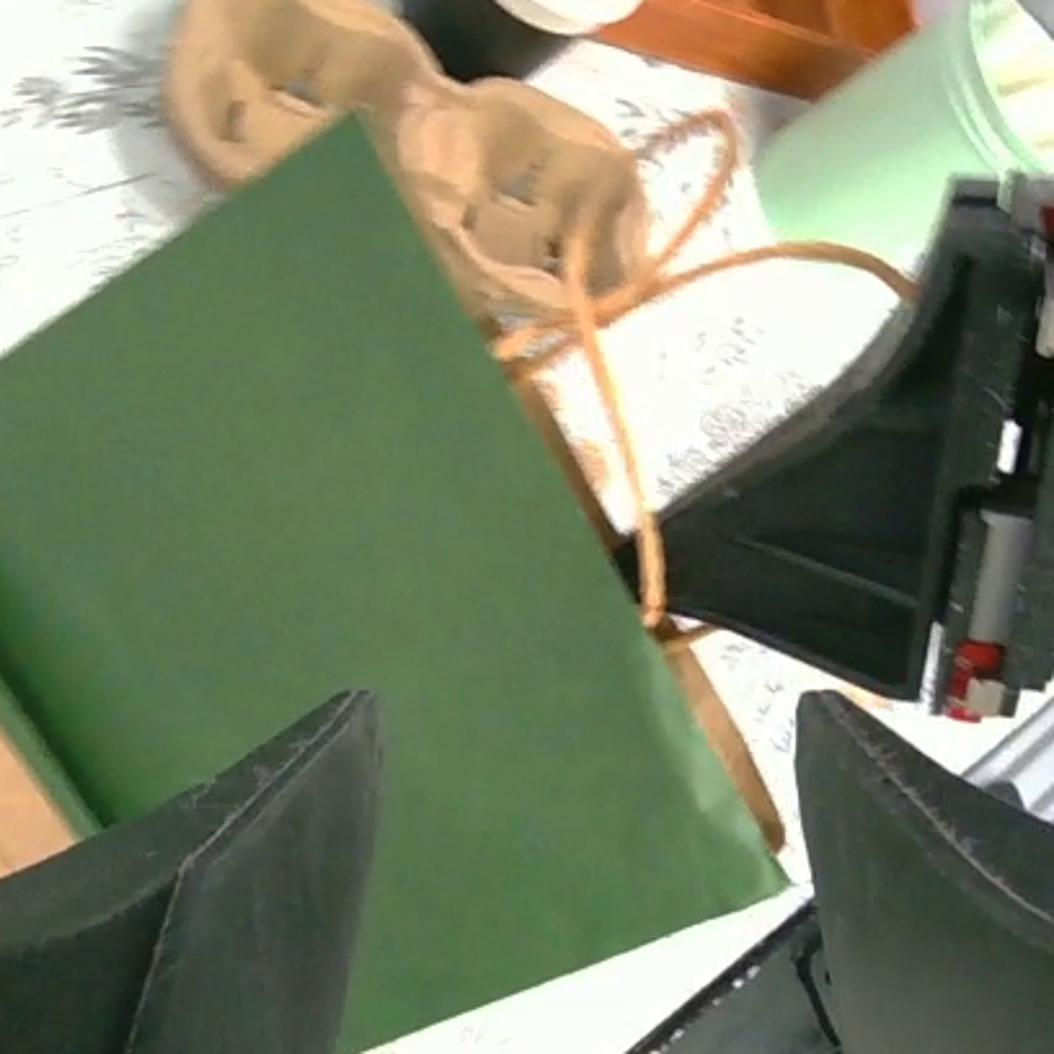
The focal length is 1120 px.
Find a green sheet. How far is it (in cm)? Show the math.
Pixel: (236, 515)
Endpoints: (103, 293), (565, 973)
Apparent size = √((565 − 103)² + (973 − 293)²) = 822 px
Actual size ≈ 20.1 cm
Distance = focal length × actual size / apparent size = 1120 × 20.1 / 822 = 27.4 cm
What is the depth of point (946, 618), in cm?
22.5
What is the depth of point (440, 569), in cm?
26.2
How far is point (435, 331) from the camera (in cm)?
25.1
